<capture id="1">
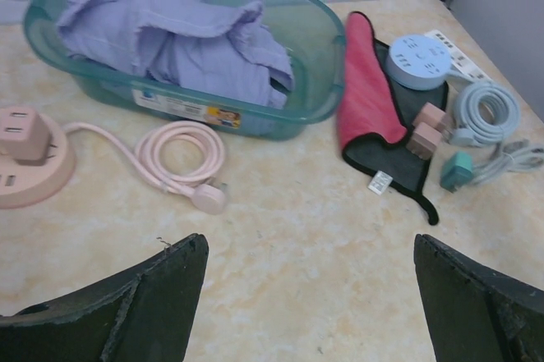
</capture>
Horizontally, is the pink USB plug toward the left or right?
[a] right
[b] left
[b] left
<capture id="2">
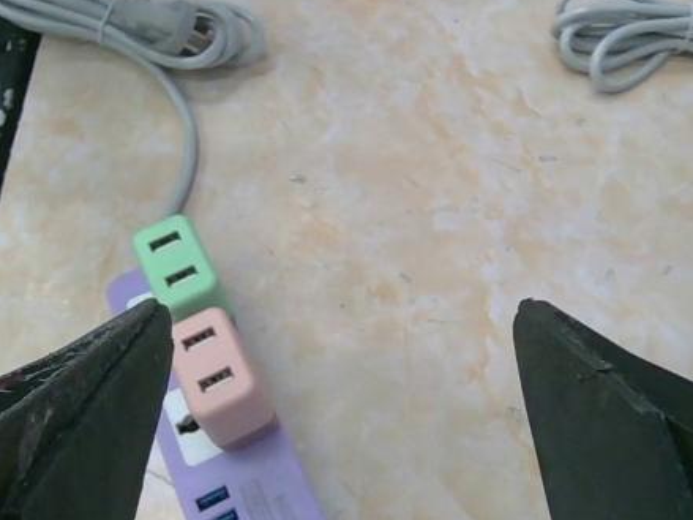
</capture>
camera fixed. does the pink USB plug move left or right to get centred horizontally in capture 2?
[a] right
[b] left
[a] right
